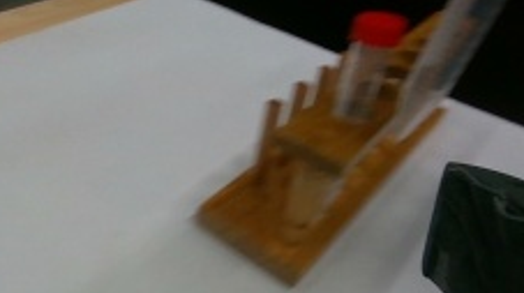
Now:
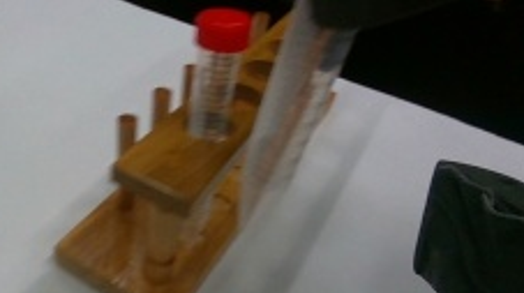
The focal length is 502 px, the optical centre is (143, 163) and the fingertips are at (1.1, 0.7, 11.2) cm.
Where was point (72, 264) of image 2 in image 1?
[211, 224]
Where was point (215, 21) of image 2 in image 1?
[372, 22]
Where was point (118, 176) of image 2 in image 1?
[276, 144]
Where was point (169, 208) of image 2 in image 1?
[324, 169]
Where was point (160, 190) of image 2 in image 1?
[318, 153]
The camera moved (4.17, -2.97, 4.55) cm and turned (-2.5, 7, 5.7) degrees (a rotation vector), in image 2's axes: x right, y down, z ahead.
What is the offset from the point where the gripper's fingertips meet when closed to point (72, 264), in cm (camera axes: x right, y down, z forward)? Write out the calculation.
Same point in image 1: (211, 224)
Lens distortion: small
Without the rotation = (211, 224) rotated by (2.5, -7, -5.7) degrees = (154, 197)
Shift in x = 154 − 72 = 82 px
Pixels from centre = 154 − 143 = 11 px
Depth = (focal length × move right − pixels from centre × move ahead) ÷ shift = (502 × 4.17 − 11 × 4.55) ÷ 82 = (2093.34 − 50.05) ÷ 82 = 2043.29 ÷ 82 = 24.9 cm
Right of the camera = (x − centre x) × depth ÷ focal length = (72 − 143) × 24.9 ÷ 502 = -3.5 cm
Down from the camera = (y − centre y) × depth ÷ focal length = (264 − 163) × 24.9 ÷ 502 = 5.0 cm
Offset = (right, down, depth) − fingertips = (-3.5, 5.0, 24.9) − (1.1, 0.7, 11.2) = (-4.6, 4.3, 13.7) cm
Between the fingers? no
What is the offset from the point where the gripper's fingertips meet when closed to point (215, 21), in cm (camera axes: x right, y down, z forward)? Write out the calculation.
Same point in image 1: (372, 22)
Lens distortion: small
Without the rotation = (372, 22) rotated by (2.5, -7, -5.7) degrees = (289, -14)
Shift in x = 289 − 215 = 74 px
Pixels from centre = 289 − 143 = 146 px
Depth = (focal length × move right − pixels from centre × move ahead) ÷ shift = (502 × 4.17 − 146 × 4.55) ÷ 74 = (2093.34 − 664.3) ÷ 74 = 1429.04 ÷ 74 = 19.3 cm
Right of the camera = (x − centre x) × depth ÷ focal length = (215 − 143) × 19.3 ÷ 502 = 2.8 cm
Down from the camera = (y − centre y) × depth ÷ focal length = (21 − 163) × 19.3 ÷ 502 = -5.5 cm
Offset = (right, down, depth) − fingertips = (2.8, -5.5, 19.3) − (1.1, 0.7, 11.2) = (1.7, -6.2, 8.1) cm
Between the fingers? no
